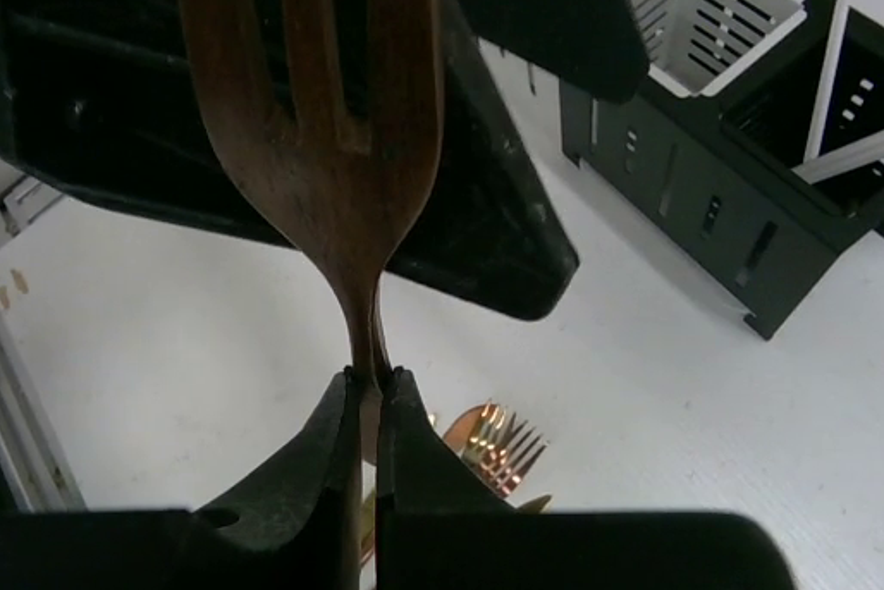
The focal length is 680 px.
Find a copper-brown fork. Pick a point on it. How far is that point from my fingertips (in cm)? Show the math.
Where the fingertips would meet: pixel (378, 387), depth ≈ 14.9 cm
Copper-brown fork: pixel (313, 88), depth ≈ 9.2 cm
Forward = object depth - fingertip depth = 9.2 - 14.9 = -5.7 cm
Right of the fingertips ≈ -0.7 cm
Down from the fingertips ≈ -4.8 cm
Distance = √(forward² + right² + down²) = √((-5.7)² + (-0.7)² + (-4.8)²) = 7.5 cm
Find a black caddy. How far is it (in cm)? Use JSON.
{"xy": [692, 200], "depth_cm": 37.4}
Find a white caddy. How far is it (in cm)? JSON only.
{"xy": [709, 11], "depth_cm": 39.8}
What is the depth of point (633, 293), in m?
0.442
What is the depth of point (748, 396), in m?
0.403
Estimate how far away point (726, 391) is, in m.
0.407
